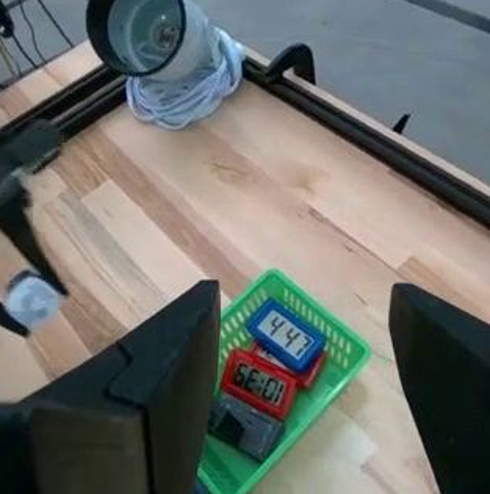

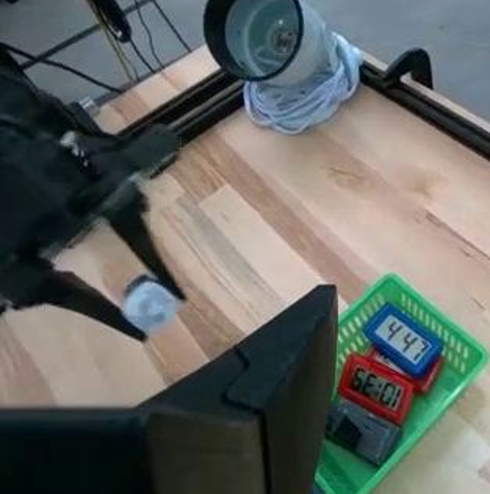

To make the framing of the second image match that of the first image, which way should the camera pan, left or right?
Right.
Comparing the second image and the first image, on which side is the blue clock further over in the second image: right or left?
Right.
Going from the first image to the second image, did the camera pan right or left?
Left.
